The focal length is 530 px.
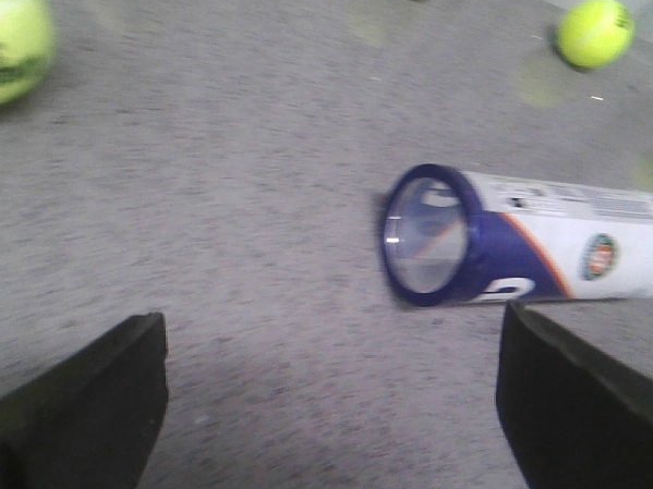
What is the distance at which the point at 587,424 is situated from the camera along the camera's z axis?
0.258 ft

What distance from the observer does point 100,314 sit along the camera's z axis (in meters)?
0.232

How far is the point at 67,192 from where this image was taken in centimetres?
25.0

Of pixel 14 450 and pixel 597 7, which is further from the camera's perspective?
pixel 597 7

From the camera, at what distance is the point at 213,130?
30.5cm

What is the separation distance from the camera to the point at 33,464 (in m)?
0.065

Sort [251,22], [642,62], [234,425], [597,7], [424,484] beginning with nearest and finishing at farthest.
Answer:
[234,425] → [424,484] → [251,22] → [597,7] → [642,62]

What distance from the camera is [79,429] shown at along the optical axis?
7.4cm

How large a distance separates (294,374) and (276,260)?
0.060 metres

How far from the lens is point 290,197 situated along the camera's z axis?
1.004 ft

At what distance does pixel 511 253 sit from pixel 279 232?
120 mm

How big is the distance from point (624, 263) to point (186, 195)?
245 mm

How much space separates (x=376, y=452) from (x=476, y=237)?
0.366ft

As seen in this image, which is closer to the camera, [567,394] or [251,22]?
[567,394]

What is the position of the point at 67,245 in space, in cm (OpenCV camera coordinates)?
(-11.4, 0.0, 23.9)

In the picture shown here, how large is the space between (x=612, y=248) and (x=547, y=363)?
24.3 centimetres

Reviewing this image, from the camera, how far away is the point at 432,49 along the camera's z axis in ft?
1.468

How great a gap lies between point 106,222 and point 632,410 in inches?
9.17

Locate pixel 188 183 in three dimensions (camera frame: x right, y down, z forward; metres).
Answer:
(-0.073, -0.032, 0.280)

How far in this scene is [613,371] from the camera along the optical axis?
79 mm

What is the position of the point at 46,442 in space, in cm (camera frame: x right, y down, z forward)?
(-3.4, 2.4, 6.7)

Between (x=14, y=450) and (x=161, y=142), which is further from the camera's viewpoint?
(x=161, y=142)

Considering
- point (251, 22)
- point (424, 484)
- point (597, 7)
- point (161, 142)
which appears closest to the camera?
point (424, 484)
